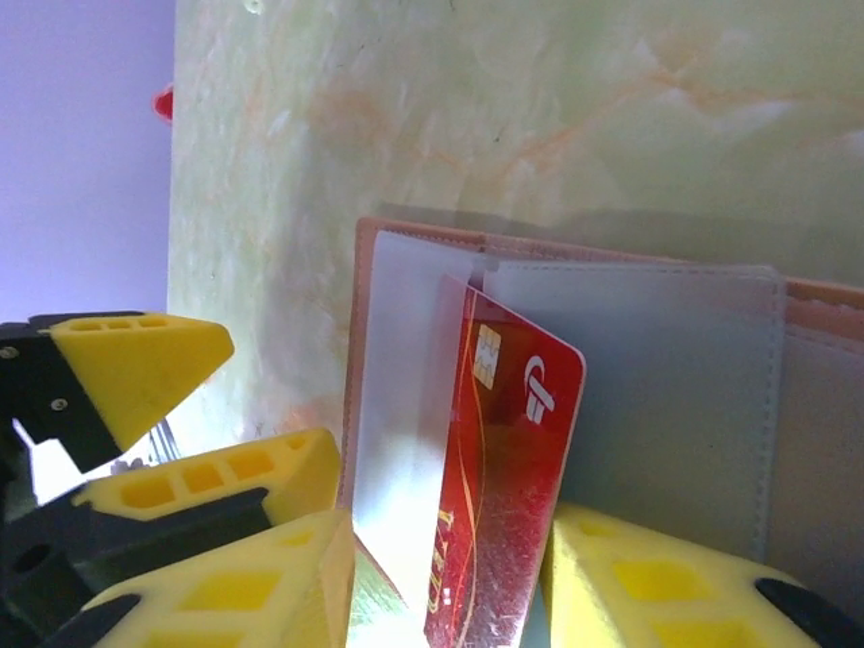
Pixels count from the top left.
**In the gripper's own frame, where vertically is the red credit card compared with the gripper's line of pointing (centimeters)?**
Up by 2.4 cm.

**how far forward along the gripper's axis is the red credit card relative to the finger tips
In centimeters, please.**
1.2 cm.

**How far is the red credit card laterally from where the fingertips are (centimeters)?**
Right by 1.3 cm.

